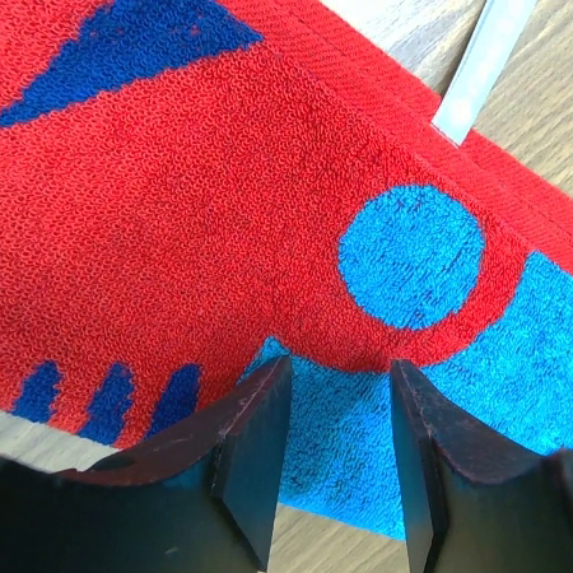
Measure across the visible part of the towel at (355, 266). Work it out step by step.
Physical span ~ 15.4 cm
Edge pixels: (355, 33), (355, 523)
Span in the image = 523 - 33 = 490 px
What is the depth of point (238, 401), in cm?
10.6
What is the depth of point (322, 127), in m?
0.135
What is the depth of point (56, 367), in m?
0.131
